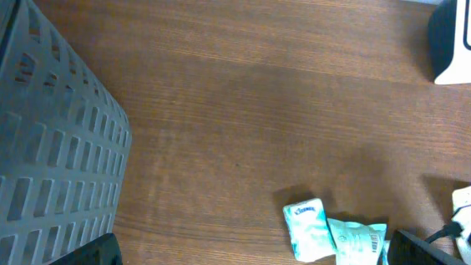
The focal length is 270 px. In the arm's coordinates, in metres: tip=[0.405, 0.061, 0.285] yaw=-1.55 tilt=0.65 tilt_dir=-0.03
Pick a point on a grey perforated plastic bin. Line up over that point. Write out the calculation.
Grey perforated plastic bin: pixel (59, 133)
Going straight down, the gripper lands at: (246, 214)
Offset right in the picture ≈ -0.148 m
Offset up in the picture ≈ 0.066 m
Picture right, in the arm's axes = (cos(yaw), sin(yaw)) = (cos(-1.55), sin(-1.55)) = (0.021, -1.000)
Picture up, in the arm's axes = (-sin(yaw), cos(yaw)) = (1.000, 0.021)
Move = offset right × picture right + offset up × picture up = -0.148 × (0.021, -1.000) + 0.066 × (1.000, 0.021) = (0.063, 0.149) m
Goal = tip + move = (0.405, 0.061) + (0.063, 0.149) = (0.468, 0.210) m
Distance to move = √(0.063² + 0.149²) = 0.162 m
Lined up before moving (within 0.02 m)? 0.162 ≥ 0.02, so no
